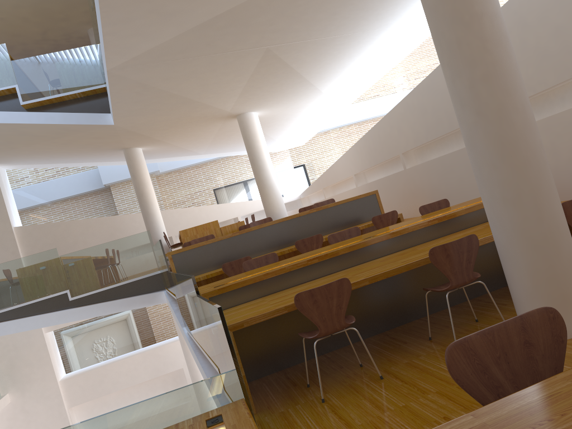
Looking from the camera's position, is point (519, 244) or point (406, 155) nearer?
point (519, 244)

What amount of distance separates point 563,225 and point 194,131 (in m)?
8.86

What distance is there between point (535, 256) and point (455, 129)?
3830 millimetres

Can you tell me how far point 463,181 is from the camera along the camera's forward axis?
21.5 feet

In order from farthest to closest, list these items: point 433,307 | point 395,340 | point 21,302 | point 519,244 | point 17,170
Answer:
point 17,170 > point 21,302 > point 433,307 > point 395,340 > point 519,244

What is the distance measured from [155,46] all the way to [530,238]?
453 centimetres

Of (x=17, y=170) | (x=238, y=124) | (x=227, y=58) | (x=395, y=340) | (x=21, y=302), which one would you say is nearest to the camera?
(x=395, y=340)

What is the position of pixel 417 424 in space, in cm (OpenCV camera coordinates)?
(65, 103, 244)

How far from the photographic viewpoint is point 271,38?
244 inches

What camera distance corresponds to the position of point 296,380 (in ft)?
12.0

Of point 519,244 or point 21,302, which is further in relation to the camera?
point 21,302

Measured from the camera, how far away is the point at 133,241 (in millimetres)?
9029

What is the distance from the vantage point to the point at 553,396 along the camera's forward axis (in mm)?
1080

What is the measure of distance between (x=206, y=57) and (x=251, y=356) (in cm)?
402

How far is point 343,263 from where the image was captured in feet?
13.9

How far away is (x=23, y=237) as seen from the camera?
12.7 meters

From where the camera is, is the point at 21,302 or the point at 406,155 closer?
the point at 406,155

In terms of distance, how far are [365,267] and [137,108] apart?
223 inches

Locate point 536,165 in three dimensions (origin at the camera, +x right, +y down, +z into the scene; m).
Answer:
(1.48, -0.29, 2.93)

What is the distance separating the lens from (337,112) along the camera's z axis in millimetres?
10308

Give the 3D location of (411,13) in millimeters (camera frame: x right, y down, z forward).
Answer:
(1619, -2599, 6395)

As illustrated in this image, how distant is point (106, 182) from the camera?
13505 millimetres

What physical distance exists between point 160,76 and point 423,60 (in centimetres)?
361
